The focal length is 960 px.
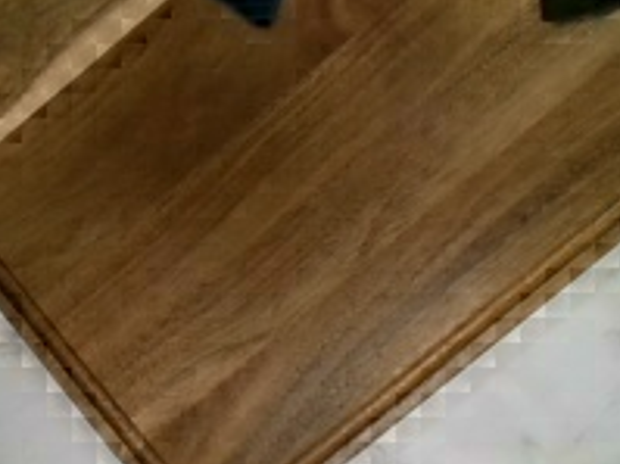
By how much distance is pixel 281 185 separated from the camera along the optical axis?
1.494 feet

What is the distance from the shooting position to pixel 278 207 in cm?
45.4

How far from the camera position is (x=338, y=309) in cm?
44.9

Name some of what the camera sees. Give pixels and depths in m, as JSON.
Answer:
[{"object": "walnut cutting board", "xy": [328, 207], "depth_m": 0.454}]

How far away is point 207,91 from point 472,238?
0.467ft

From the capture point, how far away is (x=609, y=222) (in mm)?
456

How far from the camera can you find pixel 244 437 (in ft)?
1.46

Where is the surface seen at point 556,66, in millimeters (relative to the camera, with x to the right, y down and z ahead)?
(113, -76, 461)

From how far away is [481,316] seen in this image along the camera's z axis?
17.71 inches

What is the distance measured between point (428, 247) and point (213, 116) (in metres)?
0.12

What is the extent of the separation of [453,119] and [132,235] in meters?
0.16

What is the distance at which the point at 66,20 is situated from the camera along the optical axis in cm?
46.5

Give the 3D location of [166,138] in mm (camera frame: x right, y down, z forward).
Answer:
(-69, -45, 458)

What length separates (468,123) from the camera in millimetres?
458

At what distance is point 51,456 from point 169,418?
6.5 centimetres
